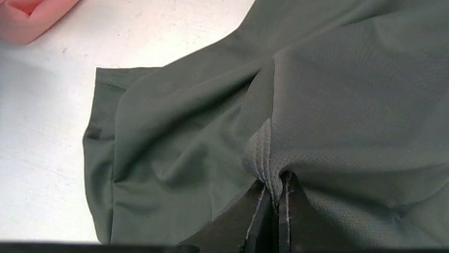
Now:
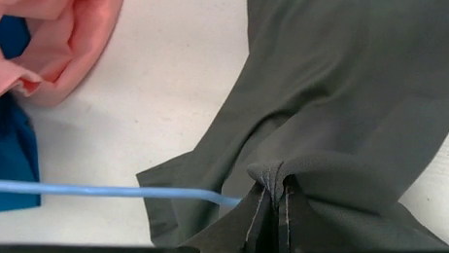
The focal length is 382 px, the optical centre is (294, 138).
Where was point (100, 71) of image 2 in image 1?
[85, 9]
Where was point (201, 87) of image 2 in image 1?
[202, 34]
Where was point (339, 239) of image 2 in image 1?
on the gripper
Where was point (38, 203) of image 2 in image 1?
out of view
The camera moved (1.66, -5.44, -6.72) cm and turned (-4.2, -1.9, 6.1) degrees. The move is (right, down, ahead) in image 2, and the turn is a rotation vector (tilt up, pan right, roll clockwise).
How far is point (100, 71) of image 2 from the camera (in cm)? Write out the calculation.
Match in image 1: (85, 9)
Lens distortion: small
Without the rotation = (85, 9) rotated by (4.2, 1.9, -6.1) degrees = (82, 2)
Parallax in y = 2 - 71 = -69 px
Pixels from centre = 2 - 138 = -136 px
Depth = (focal length * move down - pixels from centre * move ahead) / parallax = (382 * (-5.44) - (-136) * (-6.72)) / (-69) = (-2078.08 - 913.92) / (-69) = -2992 / (-69) = 43.4 cm
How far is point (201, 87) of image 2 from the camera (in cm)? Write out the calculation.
Match in image 1: (202, 34)
Lens distortion: small
Without the rotation = (202, 34) rotated by (4.2, 1.9, -6.1) degrees = (201, 14)
Parallax in y = 14 - 87 = -73 px
Pixels from centre = 14 - 138 = -124 px
Depth = (focal length * move down - pixels from centre * move ahead) / parallax = (382 * (-5.44) - (-124) * (-6.72)) / (-73) = (-2078.08 - 833.28) / (-73) = -2911.36 / (-73) = 39.9 cm
